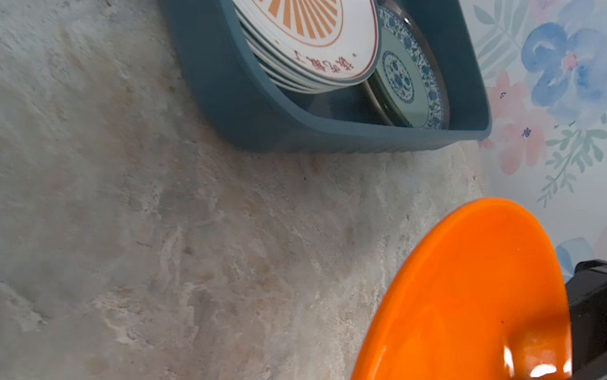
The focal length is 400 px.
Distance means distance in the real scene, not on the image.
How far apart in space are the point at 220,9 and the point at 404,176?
26.6 centimetres

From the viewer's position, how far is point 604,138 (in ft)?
1.765

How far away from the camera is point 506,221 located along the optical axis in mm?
131

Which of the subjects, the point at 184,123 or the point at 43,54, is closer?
the point at 43,54

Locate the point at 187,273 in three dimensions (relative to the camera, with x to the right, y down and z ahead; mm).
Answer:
(-64, 45, 223)

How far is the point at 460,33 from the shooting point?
0.468 metres

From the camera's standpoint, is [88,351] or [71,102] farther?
[71,102]

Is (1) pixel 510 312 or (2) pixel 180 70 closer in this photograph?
(1) pixel 510 312

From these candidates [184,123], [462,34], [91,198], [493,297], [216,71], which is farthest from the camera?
[462,34]

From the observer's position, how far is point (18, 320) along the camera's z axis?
0.169 m

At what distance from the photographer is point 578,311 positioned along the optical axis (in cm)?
17.1

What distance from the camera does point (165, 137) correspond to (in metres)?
0.245

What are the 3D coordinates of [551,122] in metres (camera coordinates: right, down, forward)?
(0.371, -0.092, 0.580)

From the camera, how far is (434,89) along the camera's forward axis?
0.470 metres

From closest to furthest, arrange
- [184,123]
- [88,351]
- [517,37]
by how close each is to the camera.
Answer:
[88,351] < [184,123] < [517,37]

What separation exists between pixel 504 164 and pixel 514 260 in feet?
1.806

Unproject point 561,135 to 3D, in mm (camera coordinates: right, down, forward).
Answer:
(384, -73, 572)

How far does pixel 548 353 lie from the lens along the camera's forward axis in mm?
156

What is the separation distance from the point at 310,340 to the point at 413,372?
15.2cm

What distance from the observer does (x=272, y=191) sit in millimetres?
287

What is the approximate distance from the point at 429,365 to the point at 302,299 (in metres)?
0.153

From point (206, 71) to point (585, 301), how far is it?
0.227m

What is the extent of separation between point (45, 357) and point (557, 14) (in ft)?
2.230
